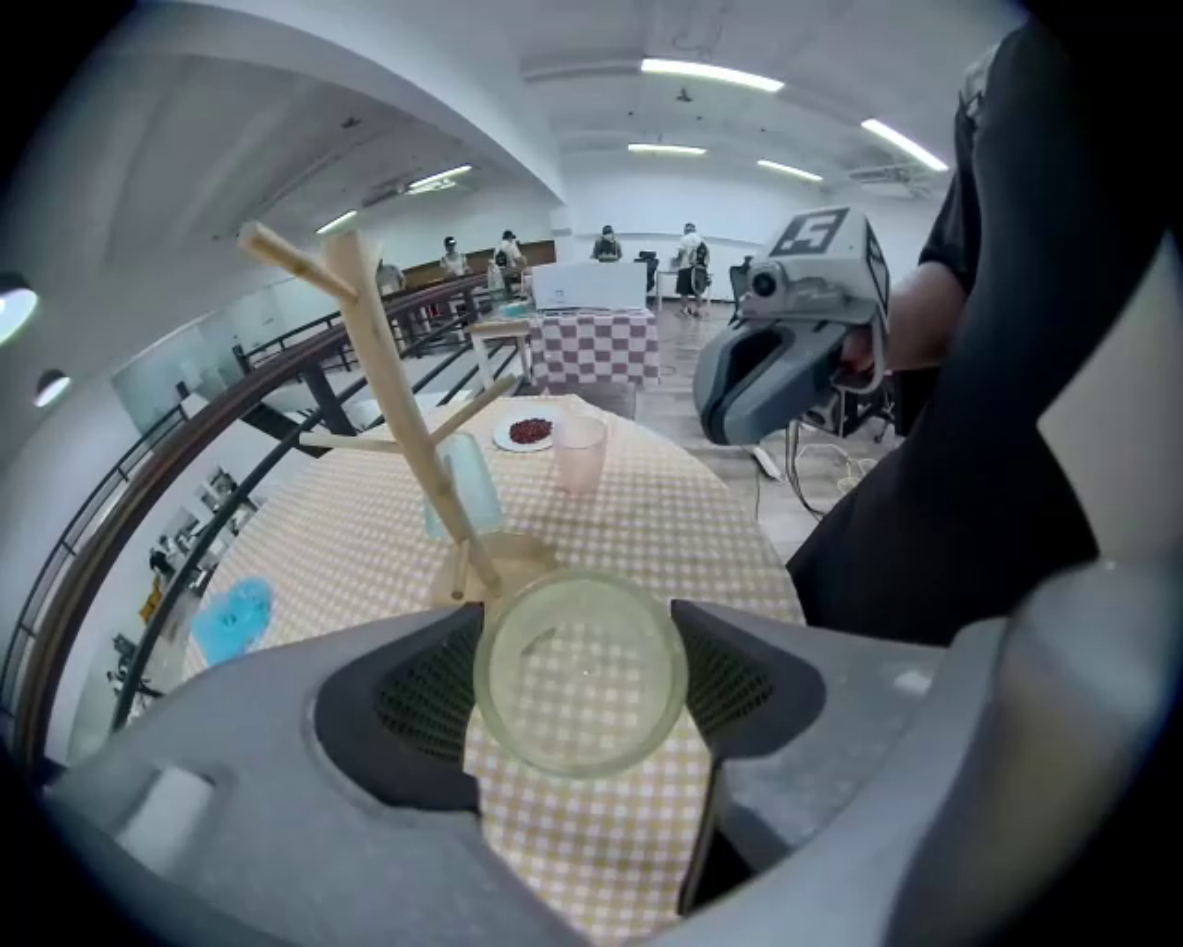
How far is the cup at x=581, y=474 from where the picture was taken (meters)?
0.386

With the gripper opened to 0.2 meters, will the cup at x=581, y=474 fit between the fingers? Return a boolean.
true

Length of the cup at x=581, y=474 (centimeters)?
11.4

